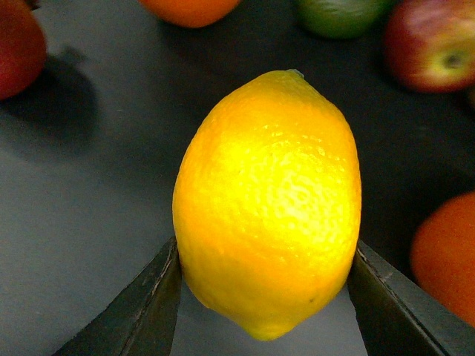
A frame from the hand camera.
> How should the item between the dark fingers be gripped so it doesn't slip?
Hold it gently but evenly from both sides, since its surface is rounded and looks smooth.
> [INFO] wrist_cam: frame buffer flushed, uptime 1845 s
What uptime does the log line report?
The log line reports an uptime of 1845 s.
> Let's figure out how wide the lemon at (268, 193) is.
Somewhere near 55 mm.
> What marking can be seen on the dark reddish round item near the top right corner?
A pale yellowish patch
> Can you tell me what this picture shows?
A bright yellow-orange, fruit-like object sits between dark gripper fingers above a dark surface, with red, orange and green rounded items around the edges.
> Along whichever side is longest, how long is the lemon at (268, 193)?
My estimate is 85 mm.
